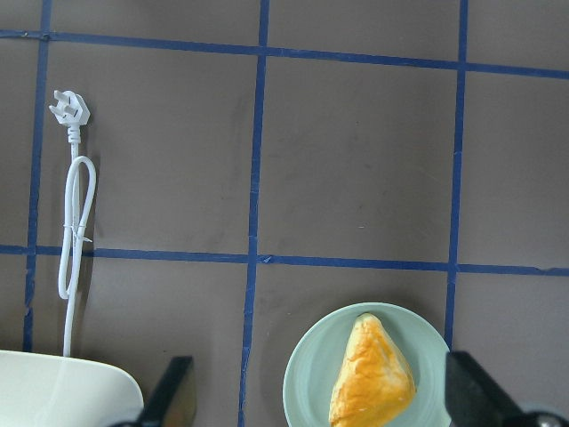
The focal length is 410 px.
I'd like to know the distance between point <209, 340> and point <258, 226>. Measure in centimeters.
I'd say 14.1 centimeters.
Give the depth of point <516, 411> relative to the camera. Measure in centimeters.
Somewhere near 11.0 centimeters.
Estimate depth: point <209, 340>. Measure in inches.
Close to 18.5 inches.
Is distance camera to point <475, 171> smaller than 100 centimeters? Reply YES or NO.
YES.
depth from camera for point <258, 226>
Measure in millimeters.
Looks like 471 millimeters.
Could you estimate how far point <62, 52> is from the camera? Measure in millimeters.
454 millimeters from the camera.
